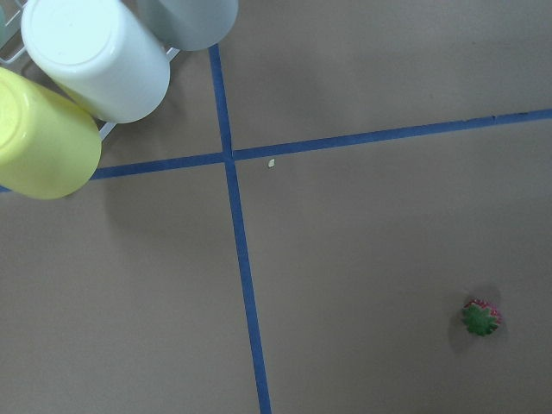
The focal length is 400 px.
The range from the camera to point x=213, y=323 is 0.367 m.
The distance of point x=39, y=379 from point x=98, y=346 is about 0.058 m.
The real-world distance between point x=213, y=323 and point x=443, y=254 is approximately 0.228 m.
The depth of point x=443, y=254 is 0.386 m.
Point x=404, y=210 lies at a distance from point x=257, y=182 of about 0.144 m.
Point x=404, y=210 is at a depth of 0.386 m.
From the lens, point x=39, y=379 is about 0.353 m away.
